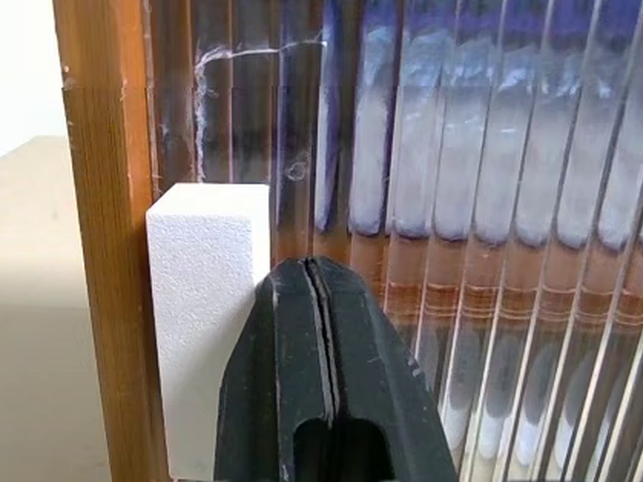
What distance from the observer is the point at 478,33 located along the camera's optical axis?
0.104 m

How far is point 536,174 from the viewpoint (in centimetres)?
11.3

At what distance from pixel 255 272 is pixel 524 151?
0.172 feet

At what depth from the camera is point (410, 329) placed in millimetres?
124

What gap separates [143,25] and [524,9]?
0.064 metres

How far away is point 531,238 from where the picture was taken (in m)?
0.118

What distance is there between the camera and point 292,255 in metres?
0.117

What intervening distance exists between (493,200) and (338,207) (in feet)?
0.094

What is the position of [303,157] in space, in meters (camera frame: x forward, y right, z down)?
(0.113, -0.004, -0.015)

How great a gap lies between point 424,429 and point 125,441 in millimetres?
75

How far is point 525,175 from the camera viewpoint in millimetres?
113

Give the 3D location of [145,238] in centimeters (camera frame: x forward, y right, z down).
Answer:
(10.9, -3.2, 0.0)

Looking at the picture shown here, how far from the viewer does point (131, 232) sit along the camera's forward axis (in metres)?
0.107

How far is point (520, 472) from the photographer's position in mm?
136

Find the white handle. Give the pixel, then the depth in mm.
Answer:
(206, 290), 102 mm
